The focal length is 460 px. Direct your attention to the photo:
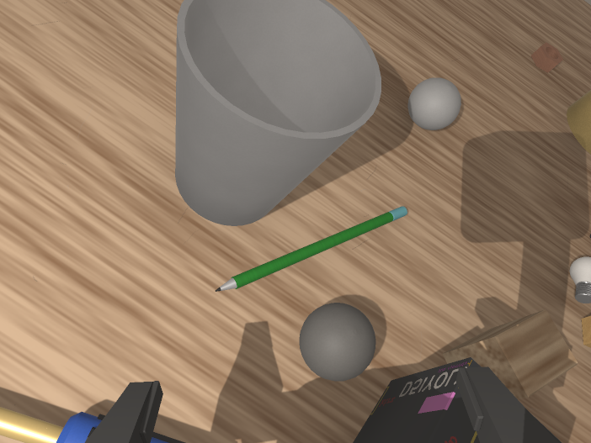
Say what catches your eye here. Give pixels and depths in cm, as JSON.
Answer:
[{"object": "cup", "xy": [274, 83], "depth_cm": 26.0}, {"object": "ball", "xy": [337, 341], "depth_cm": 22.2}, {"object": "screwdriver", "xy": [67, 434], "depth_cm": 17.8}, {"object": "nut", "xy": [546, 57], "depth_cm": 47.2}, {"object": "pen", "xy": [311, 250], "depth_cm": 27.6}, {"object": "block", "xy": [519, 353], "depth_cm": 24.5}]

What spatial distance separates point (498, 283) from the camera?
1.073 ft

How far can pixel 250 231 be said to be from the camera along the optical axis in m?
0.274

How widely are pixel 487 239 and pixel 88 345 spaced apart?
27.5 centimetres

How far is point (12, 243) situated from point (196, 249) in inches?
3.50

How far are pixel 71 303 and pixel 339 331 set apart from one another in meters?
0.130

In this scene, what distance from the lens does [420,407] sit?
20.9 centimetres

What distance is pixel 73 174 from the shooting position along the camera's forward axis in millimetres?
251

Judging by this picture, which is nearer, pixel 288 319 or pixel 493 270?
pixel 288 319

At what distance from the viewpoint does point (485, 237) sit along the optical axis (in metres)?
0.343

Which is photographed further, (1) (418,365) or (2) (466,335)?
(2) (466,335)

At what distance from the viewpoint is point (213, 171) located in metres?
0.216

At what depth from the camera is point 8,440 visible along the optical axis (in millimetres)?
190

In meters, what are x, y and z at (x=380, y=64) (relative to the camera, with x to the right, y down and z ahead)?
(0.072, -0.133, 0.390)

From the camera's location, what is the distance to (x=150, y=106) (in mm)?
289

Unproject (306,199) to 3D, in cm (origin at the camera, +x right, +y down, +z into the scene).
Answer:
(0.7, -1.4, 29.9)

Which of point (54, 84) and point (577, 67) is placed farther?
point (577, 67)

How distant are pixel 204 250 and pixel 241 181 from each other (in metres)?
0.061
